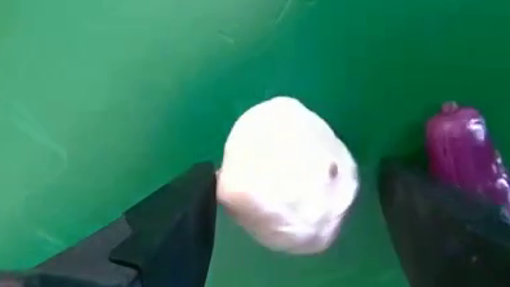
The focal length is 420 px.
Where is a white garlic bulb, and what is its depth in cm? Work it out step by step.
Location: (287, 174)
Edges: (229, 134), (342, 219)
Size in pixels = √((342 − 229)² + (219 − 134)²) = 141 px
True size ≈ 3.4 cm
Distance = focal length × true size ÷ size in pixels = 420 × 3.4 ÷ 141 = 10.1 cm
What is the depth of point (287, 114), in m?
0.100
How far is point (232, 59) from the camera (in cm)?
10.4
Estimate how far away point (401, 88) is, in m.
0.100
